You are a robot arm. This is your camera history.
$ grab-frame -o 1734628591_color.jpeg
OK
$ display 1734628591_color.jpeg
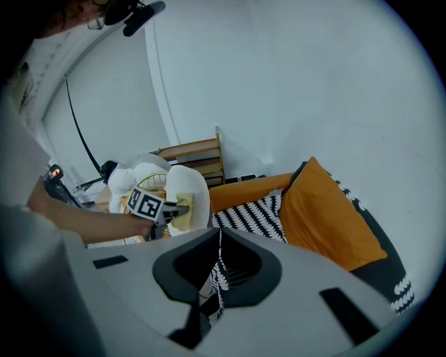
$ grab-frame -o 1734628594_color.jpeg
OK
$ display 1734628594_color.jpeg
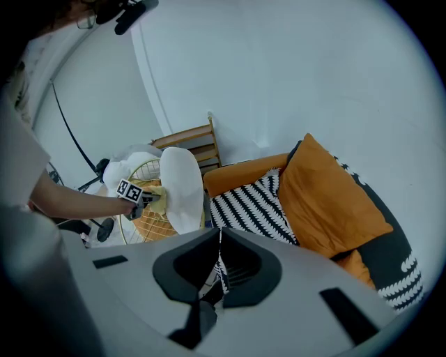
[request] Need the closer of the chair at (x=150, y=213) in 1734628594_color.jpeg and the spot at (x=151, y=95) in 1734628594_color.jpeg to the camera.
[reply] the chair at (x=150, y=213) in 1734628594_color.jpeg
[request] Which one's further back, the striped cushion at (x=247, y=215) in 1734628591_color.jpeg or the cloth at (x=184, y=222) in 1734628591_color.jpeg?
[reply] the striped cushion
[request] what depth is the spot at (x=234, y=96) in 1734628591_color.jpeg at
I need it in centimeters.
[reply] 90 cm
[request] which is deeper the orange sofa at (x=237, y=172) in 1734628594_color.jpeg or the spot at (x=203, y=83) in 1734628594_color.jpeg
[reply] the spot at (x=203, y=83) in 1734628594_color.jpeg
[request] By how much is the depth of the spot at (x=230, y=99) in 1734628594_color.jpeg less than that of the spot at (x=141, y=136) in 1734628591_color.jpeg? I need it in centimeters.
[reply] 20 cm
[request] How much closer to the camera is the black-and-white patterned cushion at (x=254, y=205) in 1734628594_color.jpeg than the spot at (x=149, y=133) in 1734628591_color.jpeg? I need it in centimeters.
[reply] 57 cm
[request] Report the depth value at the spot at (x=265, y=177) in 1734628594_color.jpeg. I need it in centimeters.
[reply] 61 cm
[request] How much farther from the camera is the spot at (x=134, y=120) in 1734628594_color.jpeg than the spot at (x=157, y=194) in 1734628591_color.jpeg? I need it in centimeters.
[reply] 29 cm
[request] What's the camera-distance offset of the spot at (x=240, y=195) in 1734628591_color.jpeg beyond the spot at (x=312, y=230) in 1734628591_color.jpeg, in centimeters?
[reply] 29 cm
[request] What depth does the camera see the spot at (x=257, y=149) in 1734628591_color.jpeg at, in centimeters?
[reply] 125 cm
